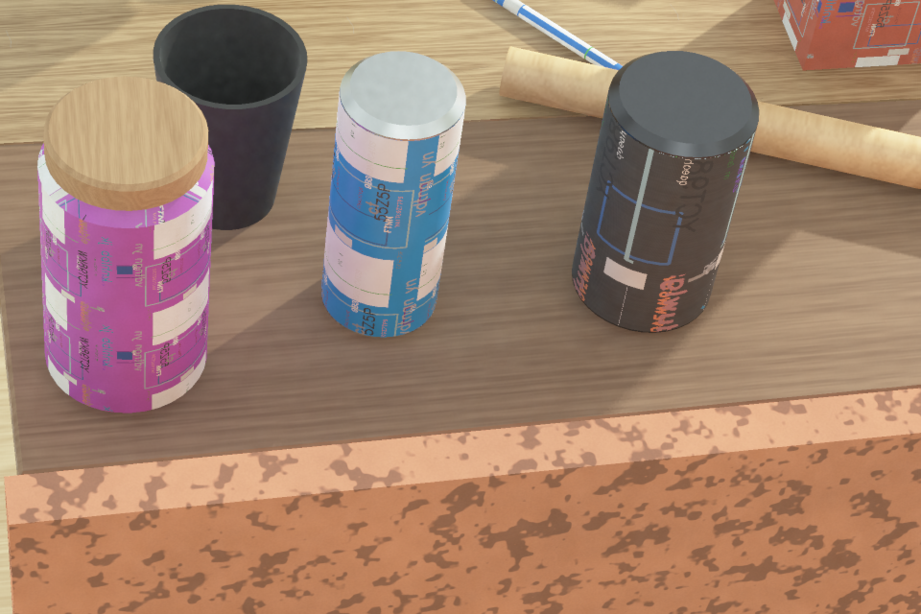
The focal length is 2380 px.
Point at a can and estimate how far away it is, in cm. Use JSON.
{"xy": [390, 192], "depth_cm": 100.4}
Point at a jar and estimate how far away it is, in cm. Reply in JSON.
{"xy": [126, 243], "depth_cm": 94.8}
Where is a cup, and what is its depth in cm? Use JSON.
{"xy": [237, 73], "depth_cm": 110.8}
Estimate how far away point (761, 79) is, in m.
1.221
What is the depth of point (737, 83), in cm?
103.6
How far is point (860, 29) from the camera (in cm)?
121.2
